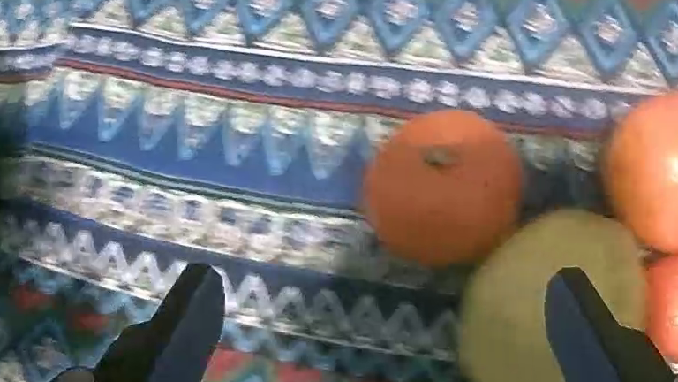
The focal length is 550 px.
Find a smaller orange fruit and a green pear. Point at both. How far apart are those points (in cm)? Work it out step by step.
Smaller orange fruit: pixel (441, 188), depth ≈ 19.3 cm
Green pear: pixel (505, 356), depth ≈ 17.4 cm
Offset in the image plane ≈ 6.1 cm
Depth offset = 19.3 − 17.4 = 1.9 cm
Straight-line distance = √(offset in the image plane² + depth offset²) = √(6.1² + 1.9²) = 6.4 cm
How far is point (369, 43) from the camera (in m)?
0.27
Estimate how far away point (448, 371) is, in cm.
21.6
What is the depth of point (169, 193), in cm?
25.0
